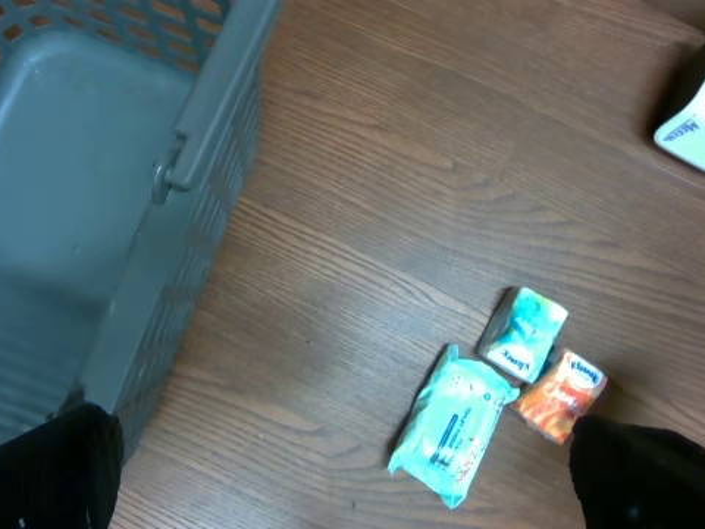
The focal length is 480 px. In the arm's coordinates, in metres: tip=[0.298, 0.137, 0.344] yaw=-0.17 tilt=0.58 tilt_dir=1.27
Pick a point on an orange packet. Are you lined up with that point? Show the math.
Orange packet: pixel (557, 398)
Going straight down, the gripper lands at: (307, 347)
Gap right in the picture ~ 0.222 m
Gap up in the picture ~ -0.043 m
Picture right, in the arm's axes = (cos(yaw), sin(yaw)) = (cos(-0.17), sin(-0.17)) = (0.986, -0.169)
Picture up, in the arm's axes = (-sin(yaw), cos(yaw)) = (0.169, 0.986)
Move = gap right * picture right + gap up * picture up = 0.222 * (0.986, -0.169) + (-0.043) * (0.169, 0.986) = (0.212, -0.080) m
Target = tip + move = (0.298, 0.137) + (0.212, -0.080) = (0.510, 0.057) m
Length of the move = sqrt(0.212**2 + (-0.080)**2) = 0.227 m
Lined up (within 0.02 m)? 0.227 >= 0.02, so no
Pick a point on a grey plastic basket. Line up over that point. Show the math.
Grey plastic basket: pixel (65, 109)
Going straight down, the gripper lands at: (307, 347)
Gap right in the picture ~ -0.222 m
Gap up in the picture ~ 0.207 m
Picture right, in the arm's axes = (cos(yaw), sin(yaw)) = (cos(-0.17), sin(-0.17)) = (0.986, -0.169)
Picture up, in the arm's axes = (-sin(yaw), cos(yaw)) = (0.169, 0.986)
Move = gap right * picture right + gap up * picture up = -0.222 * (0.986, -0.169) + 0.207 * (0.169, 0.986) = (-0.184, 0.242) m
Target = tip + move = (0.298, 0.137) + (-0.184, 0.242) = (0.114, 0.379) m
Length of the move = sqrt((-0.184)**2 + 0.242**2) = 0.304 m
Lined up before moving (within 0.02 m)? 0.304 >= 0.02, so no
